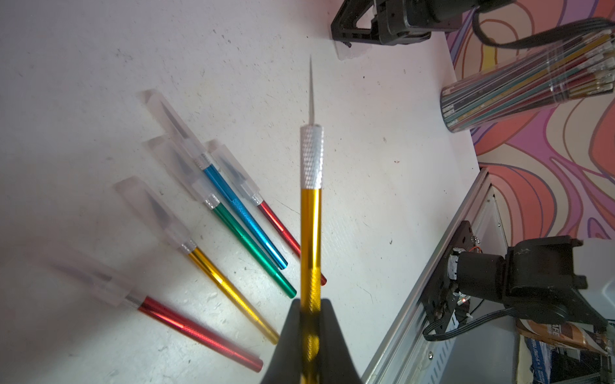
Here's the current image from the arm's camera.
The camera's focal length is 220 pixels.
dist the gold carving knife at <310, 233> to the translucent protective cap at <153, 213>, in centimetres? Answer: around 10.6 centimeters
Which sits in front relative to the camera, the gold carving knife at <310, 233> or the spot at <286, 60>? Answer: the gold carving knife at <310, 233>
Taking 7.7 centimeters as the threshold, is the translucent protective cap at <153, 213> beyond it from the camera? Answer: yes
